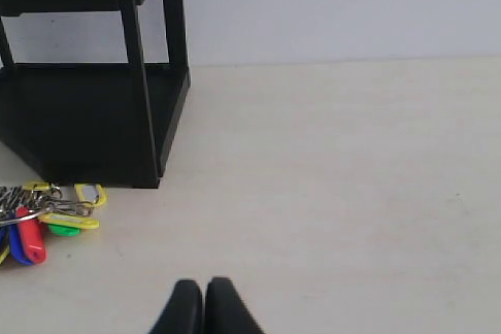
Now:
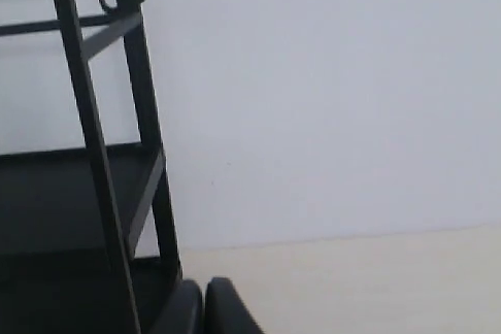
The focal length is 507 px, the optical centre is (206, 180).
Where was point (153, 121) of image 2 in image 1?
out of view
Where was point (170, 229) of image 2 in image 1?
[181, 30]
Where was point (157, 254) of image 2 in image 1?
[166, 61]
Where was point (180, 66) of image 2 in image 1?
out of view
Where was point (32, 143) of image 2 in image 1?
out of view
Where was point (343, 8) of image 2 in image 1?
out of view
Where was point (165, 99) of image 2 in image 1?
out of view
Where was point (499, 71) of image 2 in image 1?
out of view
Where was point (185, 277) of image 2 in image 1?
[192, 86]
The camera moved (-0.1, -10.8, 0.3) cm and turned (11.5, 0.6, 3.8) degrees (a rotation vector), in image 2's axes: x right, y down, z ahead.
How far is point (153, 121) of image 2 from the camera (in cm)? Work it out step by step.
In image 1: out of view, so can't triangulate
Estimated depth: about 55.4 cm
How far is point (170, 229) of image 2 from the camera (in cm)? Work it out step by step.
In image 1: (181, 30)
Lens distortion: small
Without the rotation = (181, 30) rotated by (-11.5, -0.6, -3.8) degrees = (170, 138)
Disparity in y = 138 - 229 = -91 px
Pixels from centre = 138 - 180 = -42 px
Depth = (focal length * move down - pixels from centre * move ahead) / disparity = (507 * (-10.8) - (-42) * 0.3) / (-91) = (-5475.6 - (-12.6)) / (-91) = -5463 / (-91) = 60.0 cm
